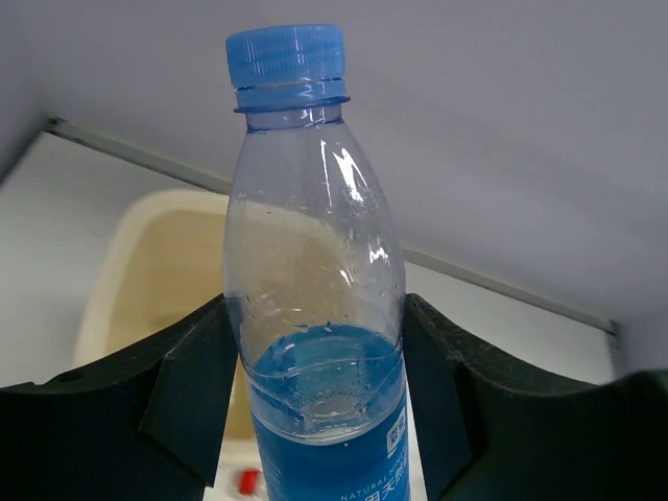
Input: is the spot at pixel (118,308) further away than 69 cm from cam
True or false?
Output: False.
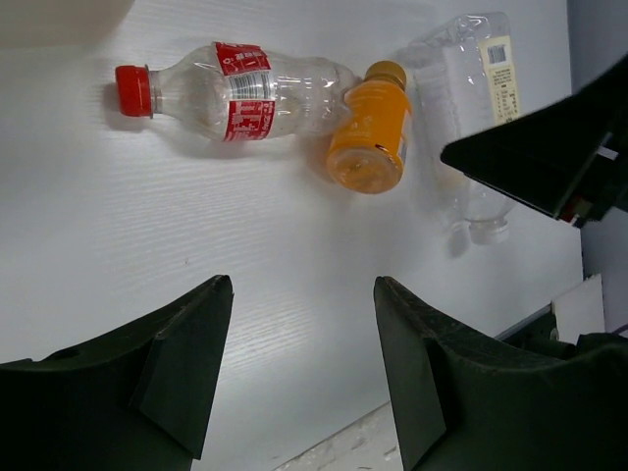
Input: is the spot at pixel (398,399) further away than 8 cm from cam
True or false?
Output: True.
